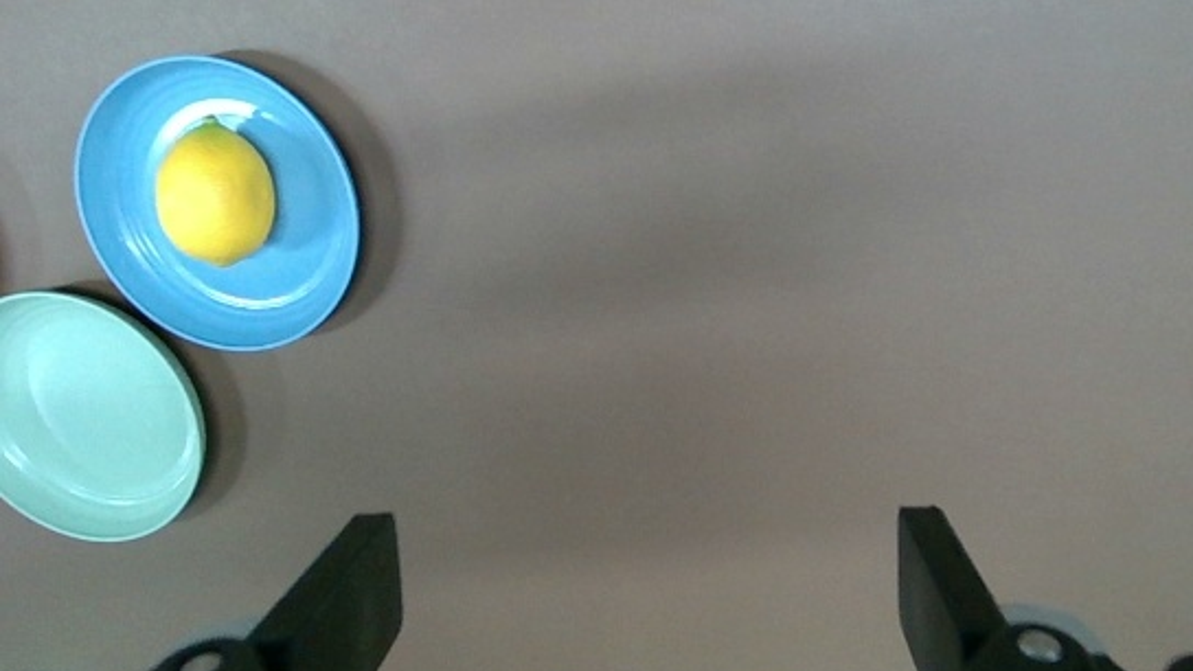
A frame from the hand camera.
I'm about to grab the lemon. How wide is it, in m?
Roughly 0.076 m
